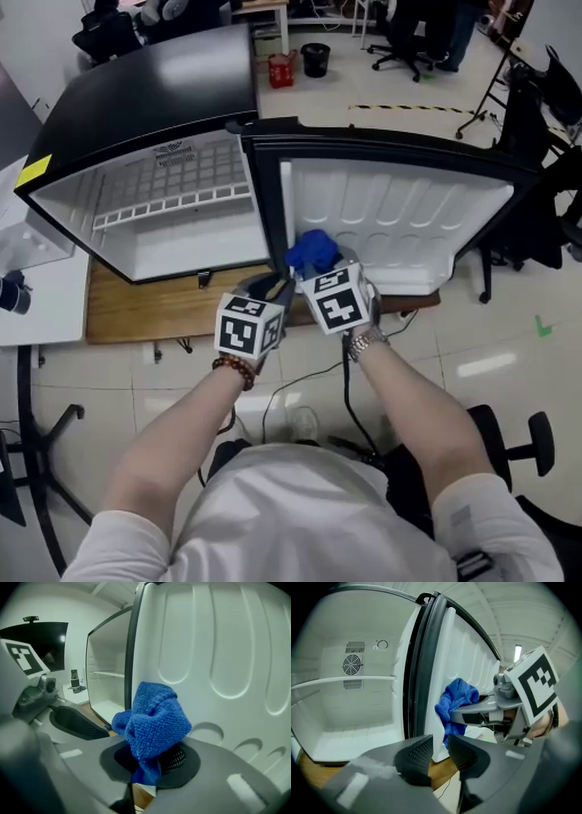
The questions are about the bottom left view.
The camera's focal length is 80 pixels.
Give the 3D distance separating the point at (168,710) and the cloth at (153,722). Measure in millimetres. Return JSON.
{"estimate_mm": 15}

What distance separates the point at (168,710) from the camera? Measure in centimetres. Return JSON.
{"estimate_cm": 6.0}

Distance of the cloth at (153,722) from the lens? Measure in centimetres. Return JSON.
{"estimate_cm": 5.6}

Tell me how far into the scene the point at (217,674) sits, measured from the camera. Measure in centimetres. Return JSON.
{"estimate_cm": 5.3}

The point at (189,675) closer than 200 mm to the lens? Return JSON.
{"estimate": true}

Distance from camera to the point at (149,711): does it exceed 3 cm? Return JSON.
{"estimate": true}

